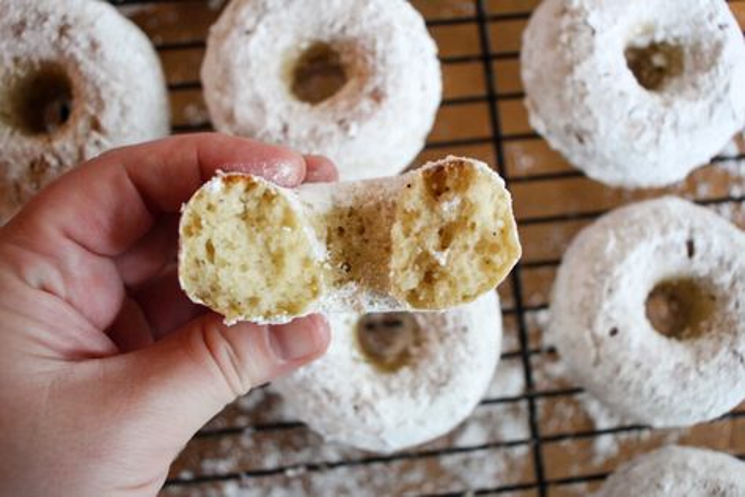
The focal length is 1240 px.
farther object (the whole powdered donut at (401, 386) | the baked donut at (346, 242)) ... the whole powdered donut
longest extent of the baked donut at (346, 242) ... 7.5 centimetres
